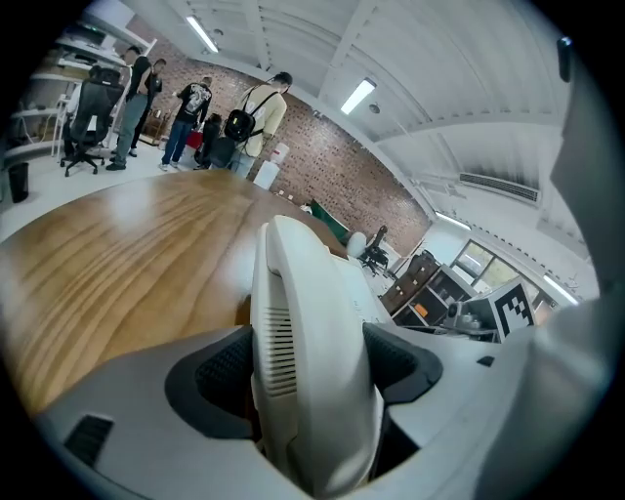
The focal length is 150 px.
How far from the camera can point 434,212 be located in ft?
12.351

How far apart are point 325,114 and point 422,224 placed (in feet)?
13.534

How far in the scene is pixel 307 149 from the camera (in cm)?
291.5

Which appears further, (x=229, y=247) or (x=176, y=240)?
(x=229, y=247)

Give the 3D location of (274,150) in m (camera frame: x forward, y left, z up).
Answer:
(2.678, 0.774, 2.032)

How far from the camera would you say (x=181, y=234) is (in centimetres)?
14.8

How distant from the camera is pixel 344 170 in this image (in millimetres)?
3176

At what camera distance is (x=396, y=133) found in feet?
6.968

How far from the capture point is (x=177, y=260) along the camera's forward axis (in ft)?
0.402

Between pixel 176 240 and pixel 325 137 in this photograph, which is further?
pixel 325 137

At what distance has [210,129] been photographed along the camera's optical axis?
1708mm

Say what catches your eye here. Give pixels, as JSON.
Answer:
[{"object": "handset", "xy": [293, 293]}]

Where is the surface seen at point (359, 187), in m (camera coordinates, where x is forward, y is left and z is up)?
(3.391, -1.178, 1.500)

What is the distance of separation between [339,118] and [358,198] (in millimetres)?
1956

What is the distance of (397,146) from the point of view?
253.8 cm

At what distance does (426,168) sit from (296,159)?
9.556 ft

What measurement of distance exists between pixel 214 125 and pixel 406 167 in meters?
4.160

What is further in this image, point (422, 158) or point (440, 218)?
point (440, 218)
